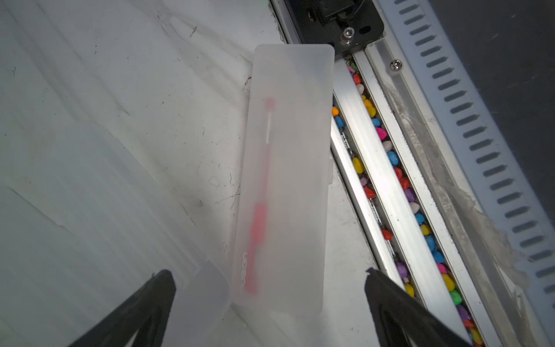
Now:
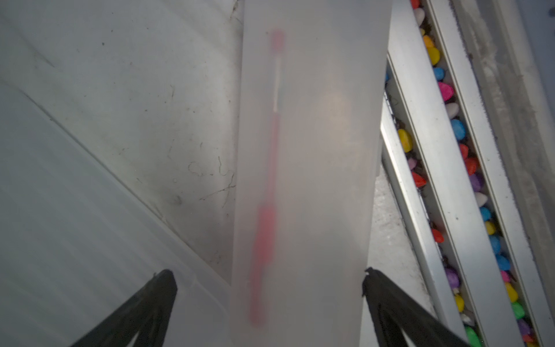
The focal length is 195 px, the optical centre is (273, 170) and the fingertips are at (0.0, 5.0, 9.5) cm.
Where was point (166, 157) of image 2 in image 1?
[195, 173]
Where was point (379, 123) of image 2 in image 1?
[335, 152]
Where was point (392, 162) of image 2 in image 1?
[348, 179]
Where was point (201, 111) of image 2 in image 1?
[221, 143]
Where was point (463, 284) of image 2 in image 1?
[410, 274]
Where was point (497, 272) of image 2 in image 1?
[434, 264]
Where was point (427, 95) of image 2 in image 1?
[369, 135]
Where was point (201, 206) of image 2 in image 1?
[215, 207]
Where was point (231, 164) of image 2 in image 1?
[238, 178]
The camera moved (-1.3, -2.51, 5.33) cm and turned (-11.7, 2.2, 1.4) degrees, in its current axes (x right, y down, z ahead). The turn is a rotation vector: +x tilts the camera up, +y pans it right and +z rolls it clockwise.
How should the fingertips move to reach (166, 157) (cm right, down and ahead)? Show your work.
Same point in image 1: (195, 173)
Lens distortion: small, but non-square pixels can throw off triangulation
Estimated depth ≈ 12.6 cm
Right of the camera = (x - centre x) · depth / focal length = (166 - 273) · 12.6 / 195 = -6.9 cm
Down from the camera = (y - centre y) · depth / focal length = (157 - 170) · 12.6 / 195 = -0.8 cm
Offset = (right, down, depth) - fingertips = (-6.9, -0.8, 12.6) - (0.0, 5.0, 9.5) = (-6.9, -5.8, 3.1) cm
Would closing now pinch that exact spot? no
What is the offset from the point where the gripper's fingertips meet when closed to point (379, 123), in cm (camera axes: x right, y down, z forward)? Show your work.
Same point in image 1: (335, 152)
Lens distortion: small
Corrected for the turn = (335, 152) rotated by (11.7, -2.2, -1.4) degrees = (328, 109)
Parallax in x = 328 - 379 = -51 px
Pixels from centre = 328 - 273 = 55 px
Depth = (focal length · move right - pixels from centre · move ahead) / parallax = (195 · (-1.3) - 55 · 5.33) / (-51) = (-253.5 - 293.15) / (-51) = -546.65 / (-51) = 10.7 cm
Right of the camera ≈ 5.8 cm
Down from the camera ≈ -2.4 cm
Offset = (right, down, depth) - fingertips = (5.8, -2.4, 10.7) - (0.0, 5.0, 9.5) = (5.8, -7.4, 1.2) cm
Would closing now pinch that exact spot? no
